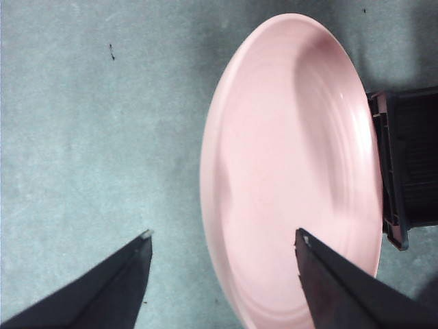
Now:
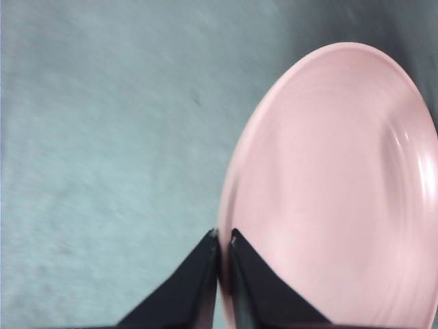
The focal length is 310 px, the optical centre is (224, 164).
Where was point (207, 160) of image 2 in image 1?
[131, 125]
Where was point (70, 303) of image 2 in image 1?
out of view
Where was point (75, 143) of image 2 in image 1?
out of view
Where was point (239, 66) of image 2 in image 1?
[159, 13]
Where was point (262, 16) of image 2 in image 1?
out of view
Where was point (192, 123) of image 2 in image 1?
[109, 82]
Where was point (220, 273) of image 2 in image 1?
on the gripper
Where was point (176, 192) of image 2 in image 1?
[98, 163]
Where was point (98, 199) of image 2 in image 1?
[2, 180]
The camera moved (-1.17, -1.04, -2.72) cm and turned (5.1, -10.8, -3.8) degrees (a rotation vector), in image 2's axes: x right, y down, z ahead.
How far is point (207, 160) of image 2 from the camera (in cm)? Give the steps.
Match in image 1: (131, 125)
Lens distortion: small
With the camera's turn undone = (131, 125) rotated by (-5.1, 10.8, 3.8) degrees = (194, 150)
Parallax in x = 194 - 207 = -13 px
Pixels from centre = 194 - 224 = -30 px
Depth = (focal length * move right - pixels from centre * move ahead) / parallax = (310 * (-1.17) - (-30) * (-2.72)) / (-13) = (-362.7 - 81.6) / (-13) = -444.3 / (-13) = 34.2 cm
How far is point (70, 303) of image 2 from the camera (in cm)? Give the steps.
Match in image 1: out of view, so can't triangulate
Estimated depth: about 40.1 cm
